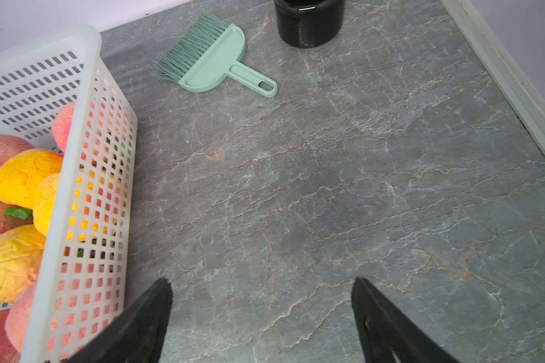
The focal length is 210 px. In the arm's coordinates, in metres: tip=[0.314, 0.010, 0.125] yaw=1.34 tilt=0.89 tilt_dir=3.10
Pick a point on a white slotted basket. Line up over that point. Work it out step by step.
White slotted basket: pixel (13, 91)
Going straight down, the gripper lands at: (287, 281)
Gap right in the picture: about -0.329 m
Gap up in the picture: about 0.200 m
Picture right, in the arm's axes = (cos(yaw), sin(yaw)) = (cos(1.34), sin(1.34)) = (0.229, 0.973)
Picture up, in the arm's axes = (-sin(yaw), cos(yaw)) = (-0.973, 0.229)
Move = gap right * picture right + gap up * picture up = -0.329 * (0.229, 0.973) + 0.200 * (-0.973, 0.229) = (-0.270, -0.274) m
Goal = tip + move = (0.314, 0.010) + (-0.270, -0.274) = (0.044, -0.264) m
Distance to move = sqrt((-0.270)^2 + (-0.274)^2) = 0.385 m
Lined up before moving (within 0.02 m)? 0.385 >= 0.02, so no
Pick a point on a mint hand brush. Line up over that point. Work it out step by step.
Mint hand brush: pixel (200, 61)
Going straight down, the gripper lands at: (287, 281)
Gap right in the picture: about -0.113 m
Gap up in the picture: about 0.268 m
Picture right, in the arm's axes = (cos(yaw), sin(yaw)) = (cos(1.34), sin(1.34)) = (0.229, 0.973)
Picture up, in the arm's axes = (-sin(yaw), cos(yaw)) = (-0.973, 0.229)
Move = gap right * picture right + gap up * picture up = -0.113 * (0.229, 0.973) + 0.268 * (-0.973, 0.229) = (-0.287, -0.049) m
Goal = tip + move = (0.314, 0.010) + (-0.287, -0.049) = (0.027, -0.039) m
Distance to move = sqrt((-0.287)^2 + (-0.049)^2) = 0.291 m
Lined up before moving (within 0.02 m)? 0.291 >= 0.02, so no
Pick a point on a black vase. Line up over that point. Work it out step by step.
Black vase: pixel (309, 9)
Going straight down, the gripper lands at: (287, 281)
Gap right in the picture: about 0.043 m
Gap up in the picture: about 0.269 m
Picture right, in the arm's axes = (cos(yaw), sin(yaw)) = (cos(1.34), sin(1.34)) = (0.229, 0.973)
Picture up, in the arm's axes = (-sin(yaw), cos(yaw)) = (-0.973, 0.229)
Move = gap right * picture right + gap up * picture up = 0.043 * (0.229, 0.973) + 0.269 * (-0.973, 0.229) = (-0.252, 0.103) m
Goal = tip + move = (0.314, 0.010) + (-0.252, 0.103) = (0.062, 0.113) m
Distance to move = sqrt((-0.252)^2 + 0.103^2) = 0.272 m
Lined up before moving (within 0.02 m)? 0.272 >= 0.02, so no
